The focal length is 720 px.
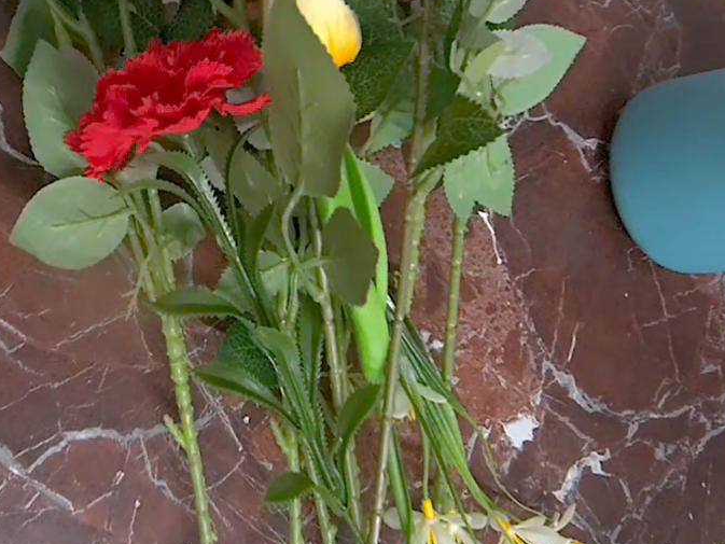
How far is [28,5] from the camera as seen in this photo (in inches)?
9.60

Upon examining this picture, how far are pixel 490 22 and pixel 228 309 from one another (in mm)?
159

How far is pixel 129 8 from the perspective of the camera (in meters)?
0.259

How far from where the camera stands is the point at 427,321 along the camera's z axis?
1.252 ft

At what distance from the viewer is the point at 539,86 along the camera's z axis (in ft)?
1.229

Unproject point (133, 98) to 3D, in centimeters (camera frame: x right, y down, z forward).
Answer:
(-7.0, -5.0, 21.0)

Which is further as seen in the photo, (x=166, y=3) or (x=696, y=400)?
(x=696, y=400)

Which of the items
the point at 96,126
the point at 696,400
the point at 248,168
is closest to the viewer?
the point at 96,126

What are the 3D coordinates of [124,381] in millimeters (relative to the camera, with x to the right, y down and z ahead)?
(-98, 43, 290)

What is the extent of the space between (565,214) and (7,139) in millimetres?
299

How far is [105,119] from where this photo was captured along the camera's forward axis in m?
0.207

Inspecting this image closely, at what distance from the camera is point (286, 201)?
264 millimetres

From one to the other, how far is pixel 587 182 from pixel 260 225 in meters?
0.241

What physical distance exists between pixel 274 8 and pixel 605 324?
0.938ft

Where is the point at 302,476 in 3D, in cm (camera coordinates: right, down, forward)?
(-2.5, 7.0, 28.1)

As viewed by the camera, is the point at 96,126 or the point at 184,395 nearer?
the point at 96,126

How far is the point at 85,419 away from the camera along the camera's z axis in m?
0.280

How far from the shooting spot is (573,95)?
445mm

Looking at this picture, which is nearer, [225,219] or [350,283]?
[350,283]

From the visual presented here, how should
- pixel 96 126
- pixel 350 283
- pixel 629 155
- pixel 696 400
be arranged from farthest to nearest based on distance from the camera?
pixel 696 400, pixel 629 155, pixel 350 283, pixel 96 126

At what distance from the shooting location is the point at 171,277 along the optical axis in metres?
0.277

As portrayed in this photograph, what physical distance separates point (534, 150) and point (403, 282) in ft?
0.456

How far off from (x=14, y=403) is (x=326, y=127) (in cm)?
15.6
